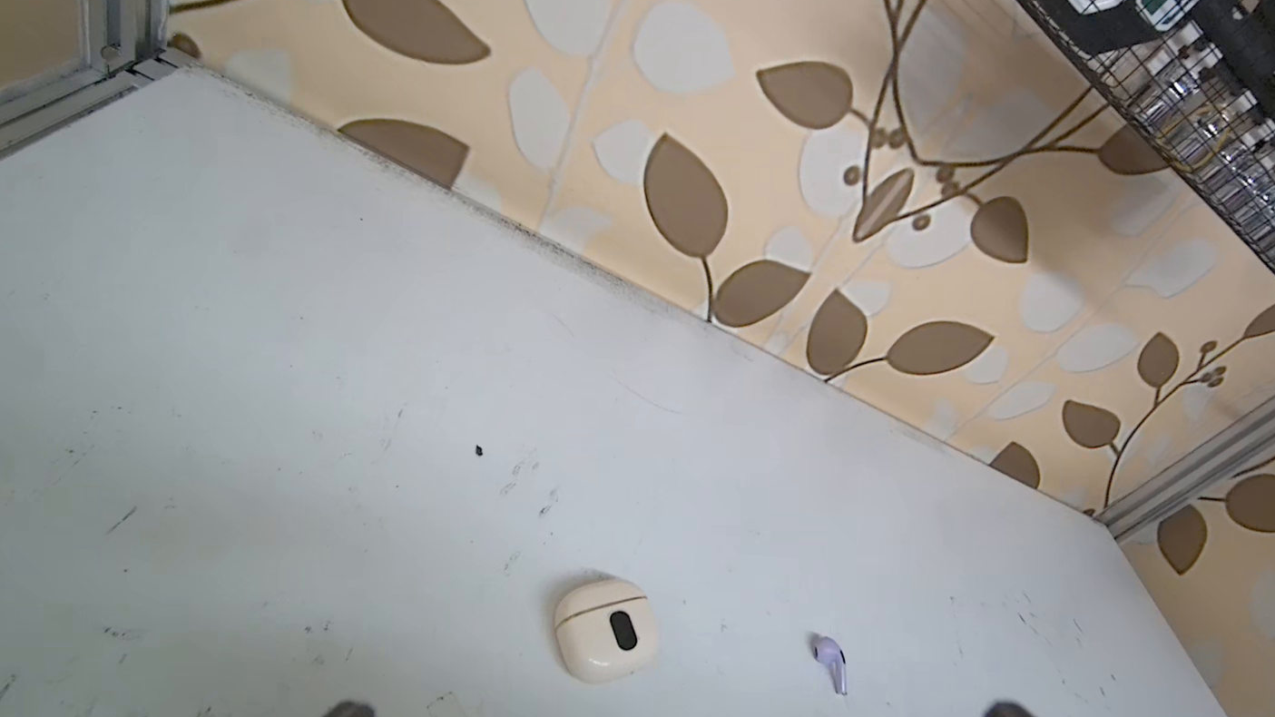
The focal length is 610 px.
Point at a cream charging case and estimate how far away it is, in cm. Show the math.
Position in the image: (606, 625)
Opposite edges: (558, 644), (653, 615)
Apparent size = √((653 − 558)² + (644 − 615)²) = 99 px
True size ≈ 5.1 cm
Distance = focal length × true size / apparent size = 610 × 5.1 / 99 = 31.4 cm
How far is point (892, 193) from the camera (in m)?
0.573
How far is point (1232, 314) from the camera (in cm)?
67.3
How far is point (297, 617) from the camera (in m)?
0.254
